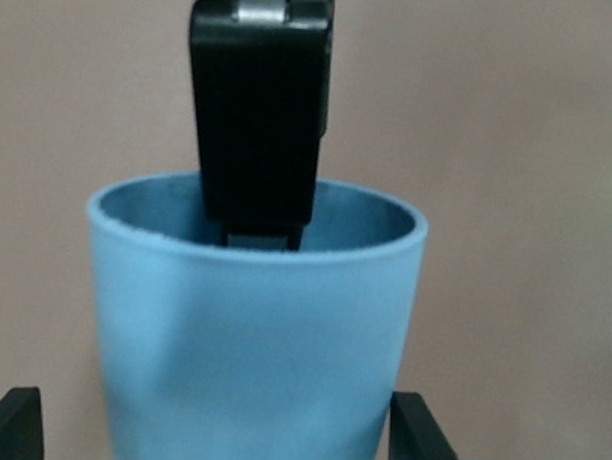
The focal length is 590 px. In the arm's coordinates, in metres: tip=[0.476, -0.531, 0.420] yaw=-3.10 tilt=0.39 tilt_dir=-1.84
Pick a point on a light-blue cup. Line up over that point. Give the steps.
Light-blue cup: pixel (250, 362)
Spot straight below the gripper: (213, 425)
Gap right in the picture ≈ 0.006 m
Gap up in the picture ≈ 0.016 m
Picture right, in the arm's axes = (cos(yaw), sin(yaw)) = (cos(-3.10), sin(-3.10)) = (-0.999, -0.042)
Picture up, in the arm's axes = (-sin(yaw), cos(yaw)) = (0.042, -0.999)
Move = gap right × picture right + gap up × picture up = 0.006 × (-0.999, -0.042) + 0.016 × (0.042, -0.999) = (-0.005, -0.016) m
Goal = tip + move = (0.476, -0.531) + (-0.005, -0.016) = (0.471, -0.547) m
Distance to move = √((-0.005)² + (-0.016)²) = 0.017 m
Already lined up (within 0.02 m)? 0.017 < 0.02, so yes
